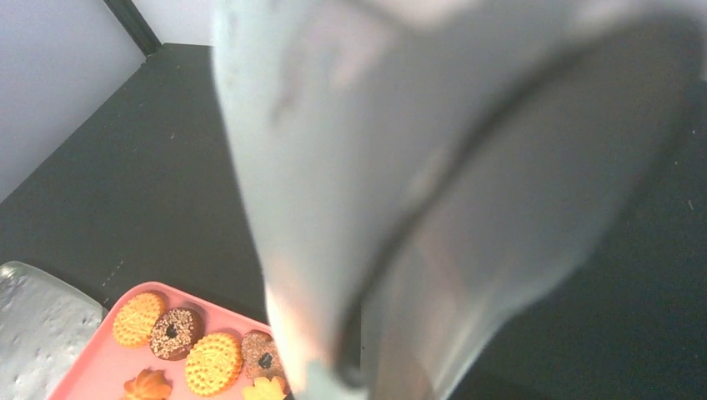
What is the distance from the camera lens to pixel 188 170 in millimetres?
441

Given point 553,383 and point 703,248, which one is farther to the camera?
point 703,248

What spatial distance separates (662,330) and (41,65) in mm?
815

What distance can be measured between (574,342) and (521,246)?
17.9 centimetres

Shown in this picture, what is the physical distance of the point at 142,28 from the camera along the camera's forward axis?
655mm

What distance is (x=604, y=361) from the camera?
245mm

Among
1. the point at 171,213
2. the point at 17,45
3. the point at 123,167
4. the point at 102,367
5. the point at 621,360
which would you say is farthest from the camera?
the point at 17,45

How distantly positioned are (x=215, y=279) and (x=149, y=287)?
0.064m

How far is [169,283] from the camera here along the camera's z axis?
0.353 metres

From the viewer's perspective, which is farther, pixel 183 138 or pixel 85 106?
pixel 85 106

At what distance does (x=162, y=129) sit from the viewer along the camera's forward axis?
19.77 inches

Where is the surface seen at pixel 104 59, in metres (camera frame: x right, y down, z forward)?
(-0.432, -0.250, 0.630)

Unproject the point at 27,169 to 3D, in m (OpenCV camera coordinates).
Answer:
(-0.509, -0.050, 0.564)

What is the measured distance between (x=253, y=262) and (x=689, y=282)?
351mm

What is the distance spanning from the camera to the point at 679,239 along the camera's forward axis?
0.279 meters

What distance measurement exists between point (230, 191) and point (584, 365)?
0.359m

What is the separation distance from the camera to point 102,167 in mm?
483

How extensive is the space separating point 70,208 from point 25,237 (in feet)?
0.196

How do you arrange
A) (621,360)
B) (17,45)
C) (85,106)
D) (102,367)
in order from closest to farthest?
(621,360)
(102,367)
(17,45)
(85,106)

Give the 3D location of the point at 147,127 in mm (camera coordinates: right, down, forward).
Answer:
(-288, -106, 513)

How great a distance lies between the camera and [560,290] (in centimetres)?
27.6

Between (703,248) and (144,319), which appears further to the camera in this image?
(144,319)

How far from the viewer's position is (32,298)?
0.376 metres
